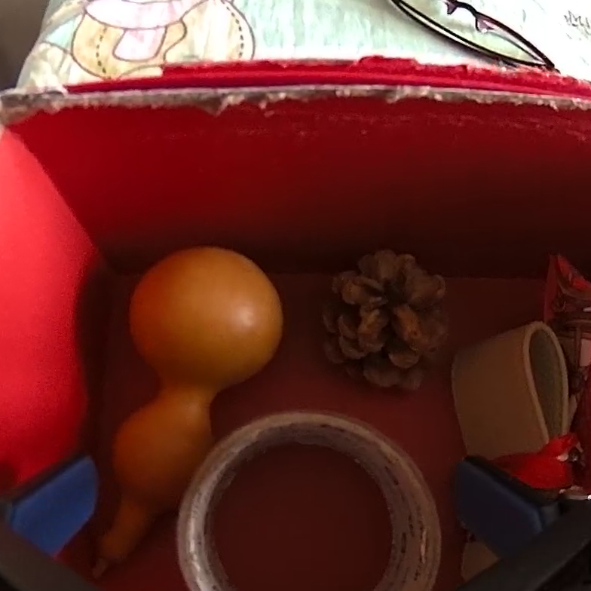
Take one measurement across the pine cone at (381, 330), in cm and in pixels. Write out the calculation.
Physical span ~ 4.8 cm
Edges: (366, 381), (405, 254)
Span in the image = sqrt((405 - 366)**2 + (381 - 254)**2) = 133 px
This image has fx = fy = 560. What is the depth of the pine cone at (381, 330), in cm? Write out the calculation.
Depth = focal length * physical span / span in the image = 560 * 4.8 / 133 = 20.2 cm
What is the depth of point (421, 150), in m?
0.146
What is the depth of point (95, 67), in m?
0.287
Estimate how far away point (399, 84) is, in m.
0.122
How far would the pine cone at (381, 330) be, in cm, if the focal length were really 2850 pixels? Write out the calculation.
Depth = focal length * physical span / span in the image = 2850 * 4.8 / 133 = 102.9 cm
